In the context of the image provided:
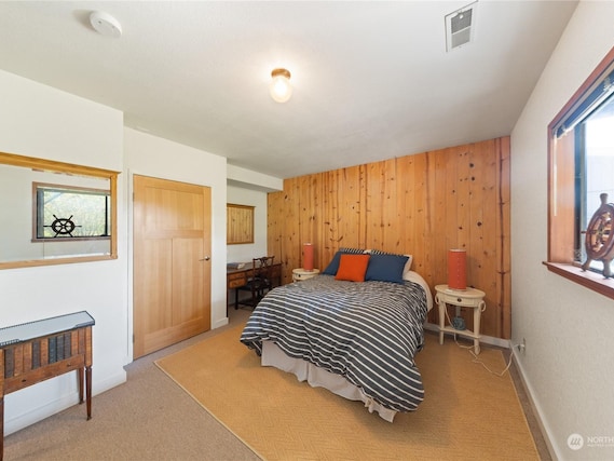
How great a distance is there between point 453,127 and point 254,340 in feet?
9.40

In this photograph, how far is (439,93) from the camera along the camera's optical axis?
1.84 m

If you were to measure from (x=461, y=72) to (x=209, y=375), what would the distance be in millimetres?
3048

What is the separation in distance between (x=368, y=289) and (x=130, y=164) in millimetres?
2753

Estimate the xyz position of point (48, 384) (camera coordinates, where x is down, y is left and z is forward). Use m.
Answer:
(1.10, 1.85, 1.68)

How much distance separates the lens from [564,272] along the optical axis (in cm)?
121

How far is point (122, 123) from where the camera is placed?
2062 millimetres

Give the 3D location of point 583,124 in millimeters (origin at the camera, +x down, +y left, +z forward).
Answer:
(-570, -1484, 1330)

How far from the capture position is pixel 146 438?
1489 millimetres

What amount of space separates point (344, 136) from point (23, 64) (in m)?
2.51

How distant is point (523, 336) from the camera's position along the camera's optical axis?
2092mm

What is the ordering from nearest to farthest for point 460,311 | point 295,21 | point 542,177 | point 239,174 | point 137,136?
1. point 295,21
2. point 542,177
3. point 137,136
4. point 460,311
5. point 239,174

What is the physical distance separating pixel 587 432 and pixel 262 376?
1970 mm

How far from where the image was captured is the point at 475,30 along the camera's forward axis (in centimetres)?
127

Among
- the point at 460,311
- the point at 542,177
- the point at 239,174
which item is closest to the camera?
the point at 542,177

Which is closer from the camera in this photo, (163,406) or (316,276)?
(163,406)

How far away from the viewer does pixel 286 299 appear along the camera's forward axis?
2.23 meters

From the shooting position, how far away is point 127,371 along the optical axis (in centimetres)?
219

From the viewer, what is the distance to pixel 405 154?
3.32 metres

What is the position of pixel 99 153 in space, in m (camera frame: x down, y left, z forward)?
(-0.64, 1.72, 1.96)

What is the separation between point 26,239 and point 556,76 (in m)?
3.54

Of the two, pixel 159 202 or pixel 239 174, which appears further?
pixel 239 174

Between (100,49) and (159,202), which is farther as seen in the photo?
(159,202)
